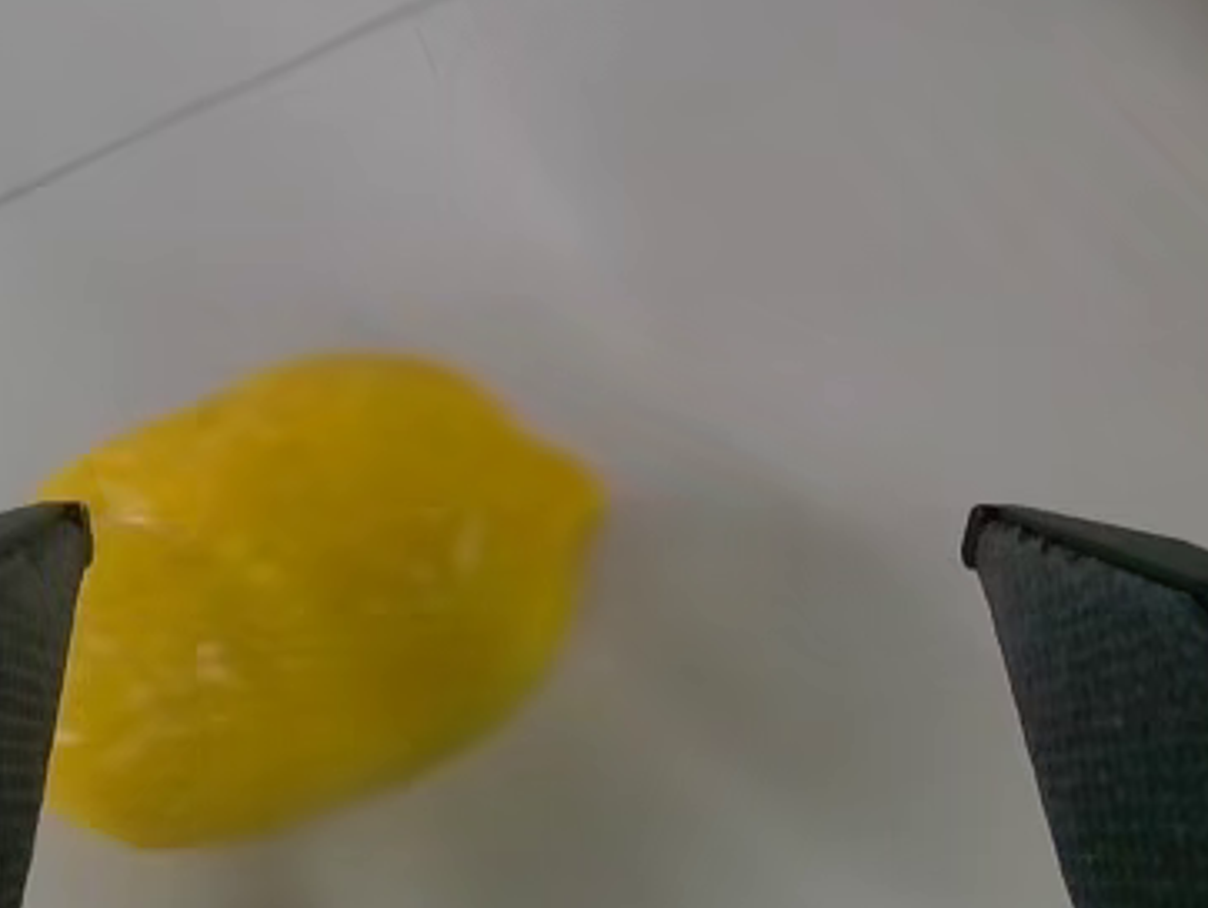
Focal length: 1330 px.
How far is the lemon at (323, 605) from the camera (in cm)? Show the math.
Physical size ≈ 5.1 cm
Edges: (319, 358), (328, 809)
Size in the image = √((328 − 319)² + (809 − 358)²) = 451 px
Distance = focal length × physical size ÷ size in the image = 1330 × 5.1 ÷ 451 = 15.0 cm
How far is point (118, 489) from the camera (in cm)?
14.4
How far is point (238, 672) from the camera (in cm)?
13.8
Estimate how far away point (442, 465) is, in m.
0.14
